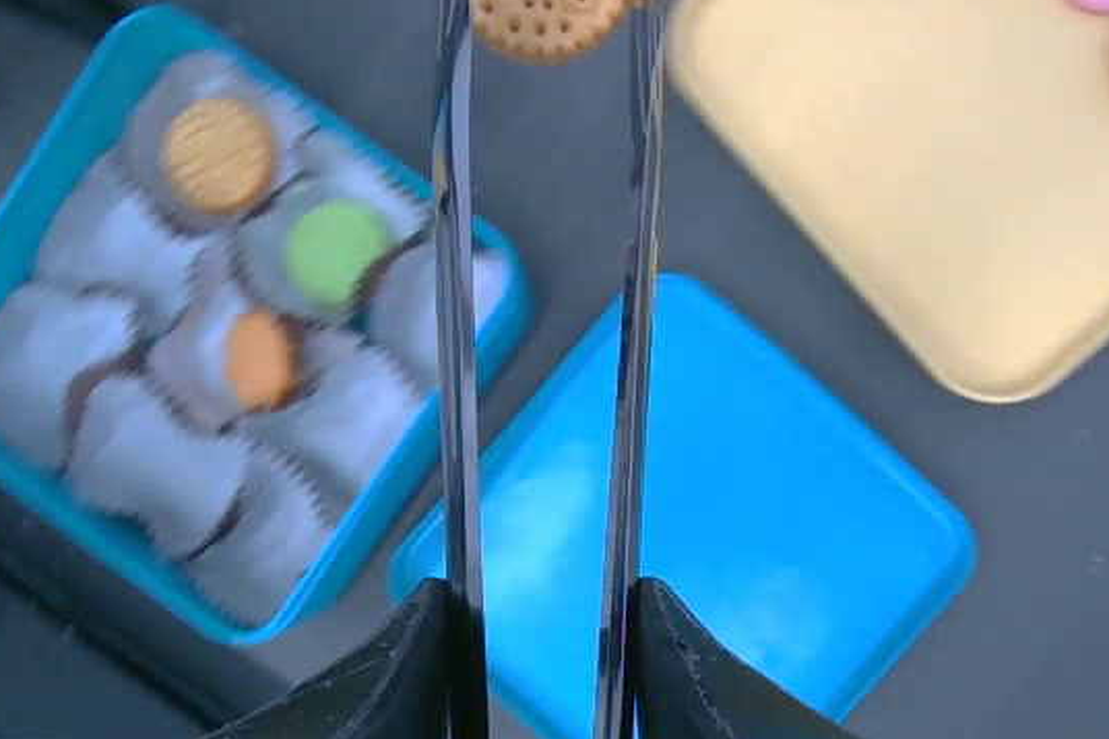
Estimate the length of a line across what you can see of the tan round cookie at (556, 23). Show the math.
True size ≈ 3.2 cm
Edge pixels: (473, 23), (618, 23)
Size in pixels = 618 − 473 = 145 px
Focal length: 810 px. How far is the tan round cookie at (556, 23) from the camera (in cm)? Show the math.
Depth = focal length × true size / size in pixels = 810 × 3.2 / 145 = 17.9 cm
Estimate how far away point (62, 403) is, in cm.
34.0
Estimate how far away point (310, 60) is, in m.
0.354
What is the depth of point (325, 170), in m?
0.336
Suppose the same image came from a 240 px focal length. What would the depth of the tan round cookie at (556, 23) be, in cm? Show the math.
Depth = focal length × true size / size in pixels = 240 × 3.2 / 145 = 5.3 cm
